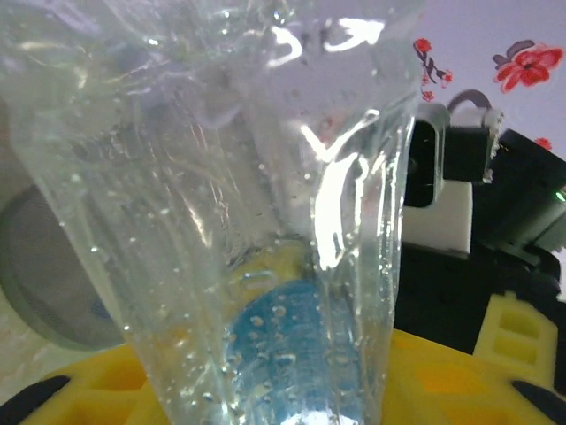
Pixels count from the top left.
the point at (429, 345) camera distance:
7.7 cm
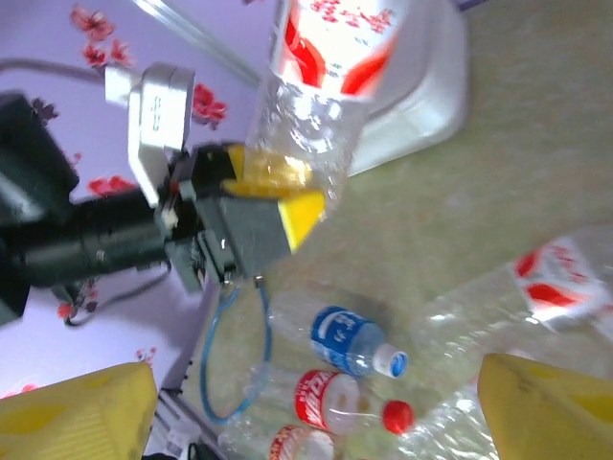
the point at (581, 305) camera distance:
27.0 cm
